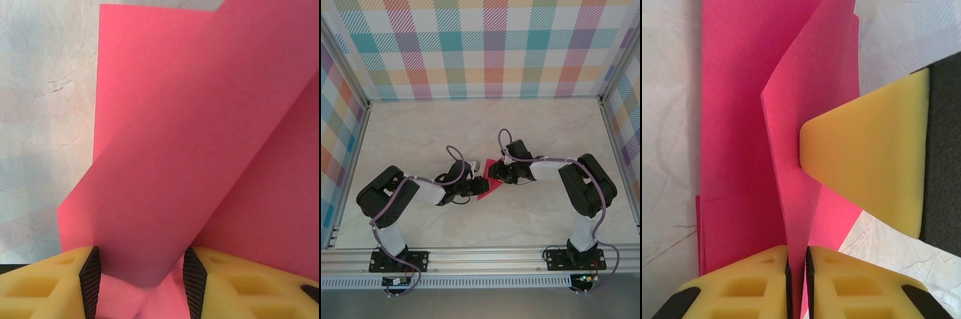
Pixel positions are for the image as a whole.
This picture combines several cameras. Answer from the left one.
(1) how do i move the hand so it points straight at the paper near (195, 134), left/right and up/down
Use cm.
Solution: 1 cm to the right and 5 cm up, then it's aligned.
